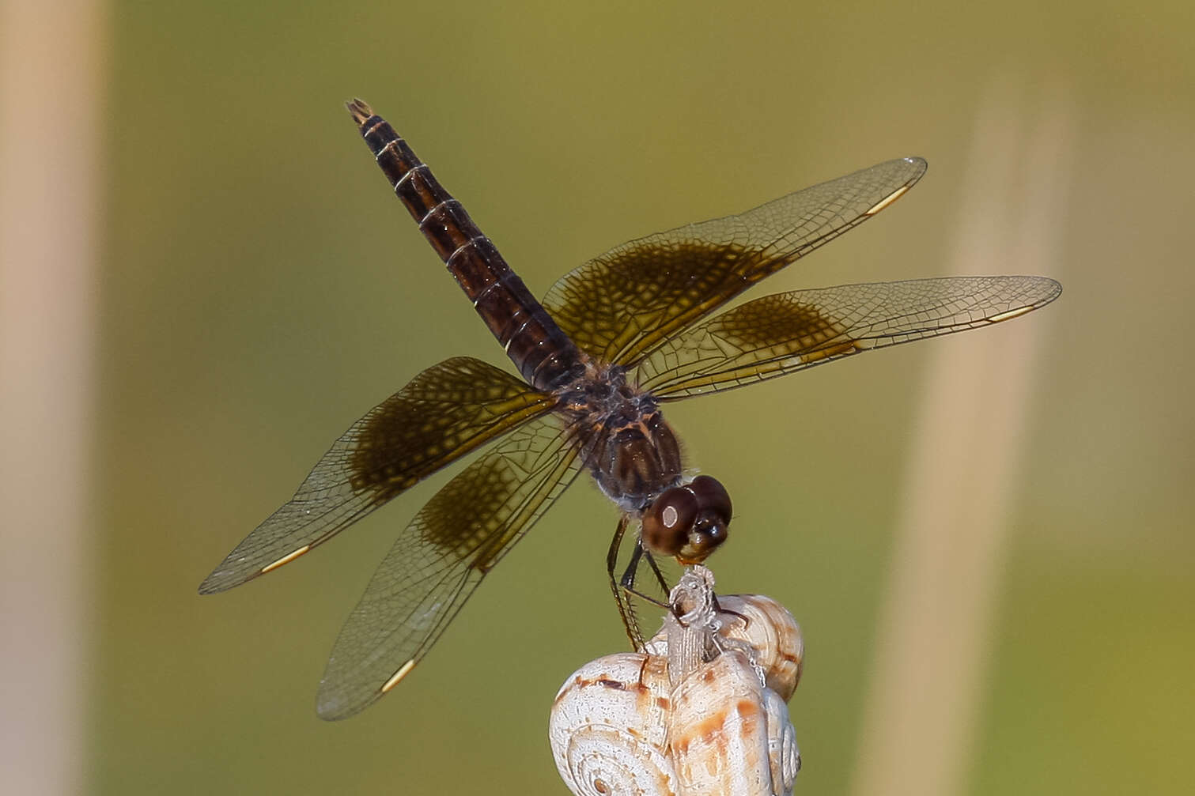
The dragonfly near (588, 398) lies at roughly 6.5 cm from the camera.
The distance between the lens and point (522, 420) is 6.6 cm.
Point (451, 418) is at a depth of 6.6 cm.
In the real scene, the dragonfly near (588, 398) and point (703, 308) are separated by 0.9 cm, point to point.
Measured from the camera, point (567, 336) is 7.0 cm away.
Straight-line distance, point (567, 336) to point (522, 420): 0.7 cm.
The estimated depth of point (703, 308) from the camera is 6.9 cm.
